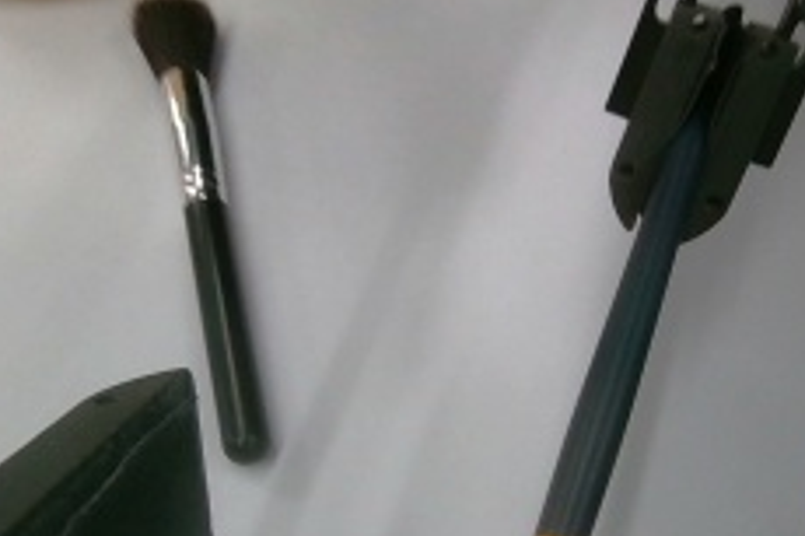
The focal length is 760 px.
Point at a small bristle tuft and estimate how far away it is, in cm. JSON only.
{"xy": [173, 15], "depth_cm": 22.6}
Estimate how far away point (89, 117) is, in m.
0.228
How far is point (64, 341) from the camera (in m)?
0.199
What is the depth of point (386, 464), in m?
0.196
